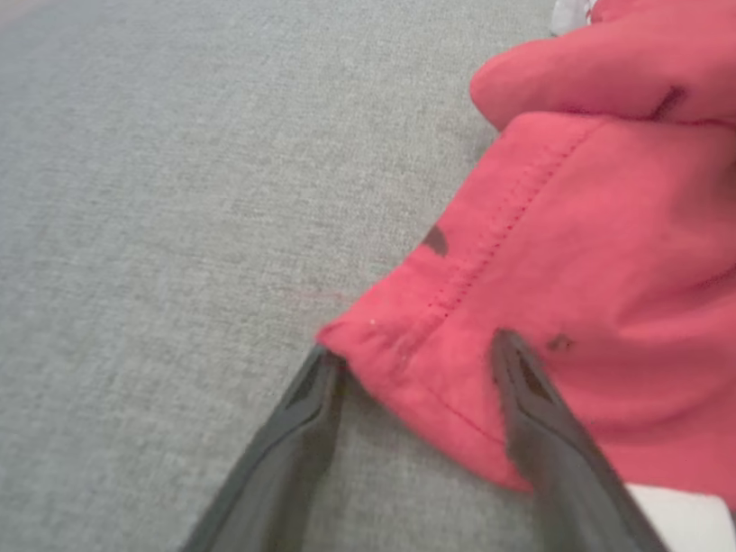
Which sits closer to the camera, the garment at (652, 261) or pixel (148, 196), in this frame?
The garment at (652, 261).

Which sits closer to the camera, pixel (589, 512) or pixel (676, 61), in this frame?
Pixel (589, 512).

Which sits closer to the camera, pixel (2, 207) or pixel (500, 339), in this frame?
Pixel (500, 339).

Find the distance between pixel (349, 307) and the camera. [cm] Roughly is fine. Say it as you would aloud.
Ten centimetres.

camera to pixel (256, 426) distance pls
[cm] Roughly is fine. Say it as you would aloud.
Nine centimetres.

